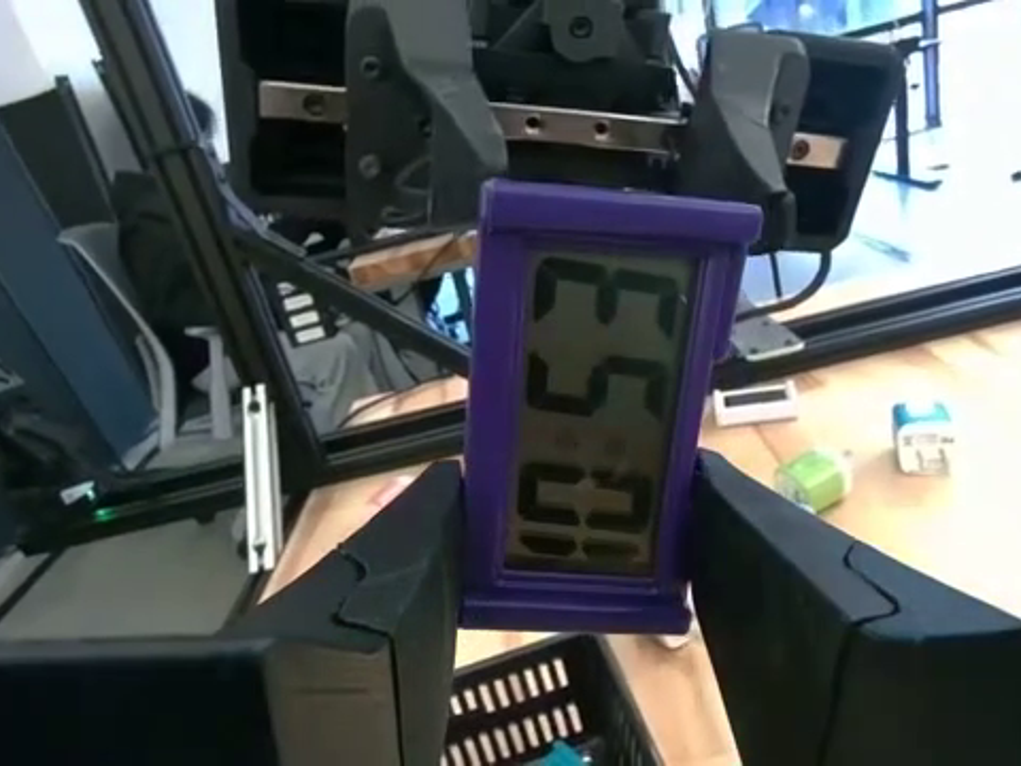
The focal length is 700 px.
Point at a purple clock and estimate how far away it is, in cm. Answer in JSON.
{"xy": [603, 405], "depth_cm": 9.2}
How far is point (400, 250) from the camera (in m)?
1.674
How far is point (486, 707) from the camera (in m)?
0.299
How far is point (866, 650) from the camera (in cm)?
5.8
